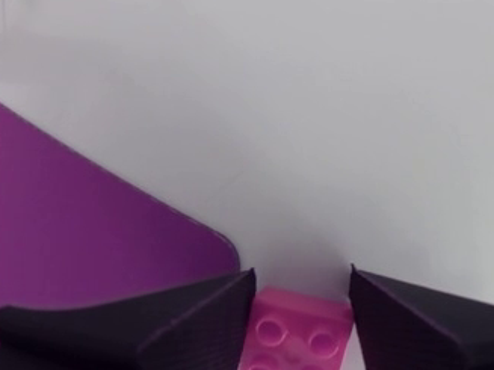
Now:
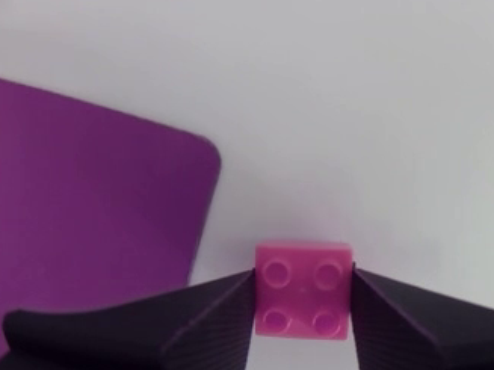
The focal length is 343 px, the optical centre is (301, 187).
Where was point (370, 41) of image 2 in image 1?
[425, 140]
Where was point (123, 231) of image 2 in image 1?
hidden
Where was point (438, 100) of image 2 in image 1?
[491, 217]
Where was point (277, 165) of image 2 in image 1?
[302, 277]
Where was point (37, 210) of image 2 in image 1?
[40, 267]
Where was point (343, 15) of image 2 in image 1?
[396, 103]
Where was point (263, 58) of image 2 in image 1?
[298, 148]
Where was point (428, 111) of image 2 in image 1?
[478, 229]
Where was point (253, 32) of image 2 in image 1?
[288, 113]
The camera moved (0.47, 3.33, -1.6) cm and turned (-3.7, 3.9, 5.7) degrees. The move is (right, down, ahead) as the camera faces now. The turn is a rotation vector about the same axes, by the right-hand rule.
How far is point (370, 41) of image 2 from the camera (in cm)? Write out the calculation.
In image 1: (425, 140)
Lens distortion: too large to triangulate
Estimated depth ≈ 13.3 cm
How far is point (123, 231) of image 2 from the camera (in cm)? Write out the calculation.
In image 1: hidden, so can't triangulate
Estimated depth ≈ 13.9 cm
